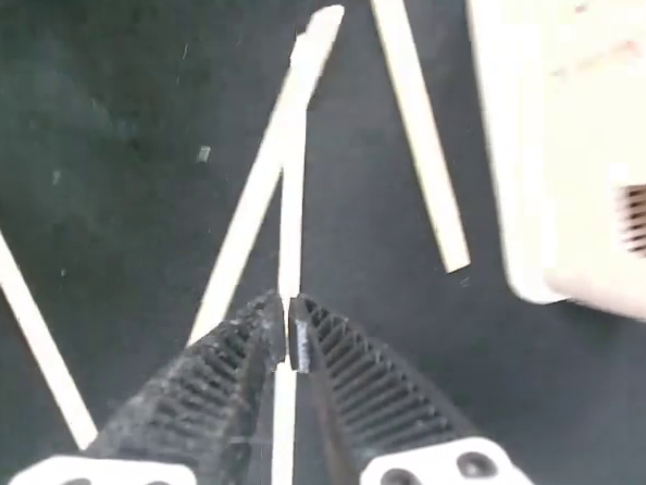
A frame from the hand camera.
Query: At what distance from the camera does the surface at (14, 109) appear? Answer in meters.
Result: Approx. 0.173 m.
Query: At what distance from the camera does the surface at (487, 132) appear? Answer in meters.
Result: Approx. 0.198 m.
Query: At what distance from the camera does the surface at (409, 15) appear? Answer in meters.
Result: Approx. 0.191 m.
